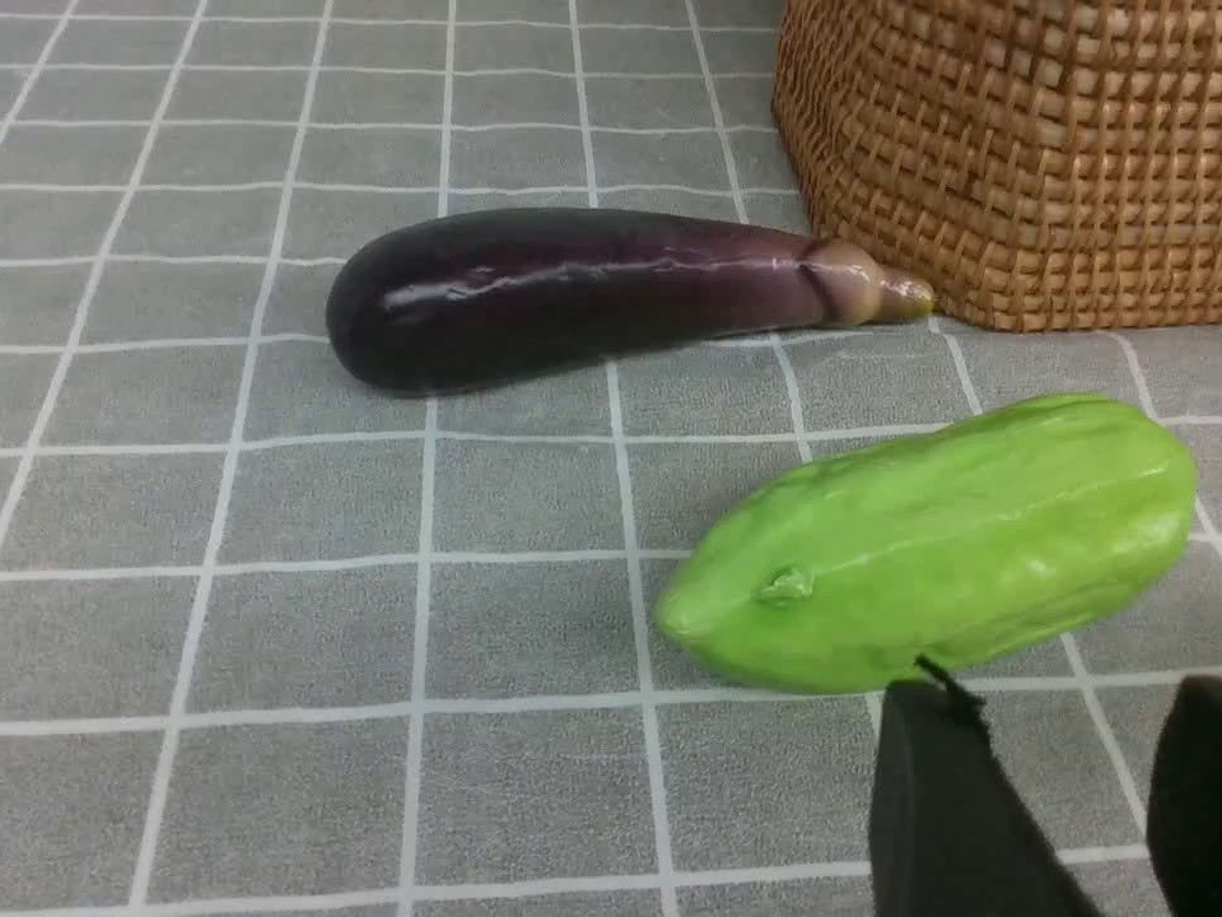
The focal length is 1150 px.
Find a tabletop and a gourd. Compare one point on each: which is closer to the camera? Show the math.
Tabletop: pixel (176, 511), depth ≈ 27.1 cm
Gourd: pixel (926, 548), depth ≈ 22.0 cm
Comparison: 22.0 < 27.1
Answer: gourd
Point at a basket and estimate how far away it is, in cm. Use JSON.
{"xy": [1106, 153], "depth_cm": 30.1}
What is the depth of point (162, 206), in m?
0.358
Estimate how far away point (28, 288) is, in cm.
32.7
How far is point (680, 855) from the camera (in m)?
0.218
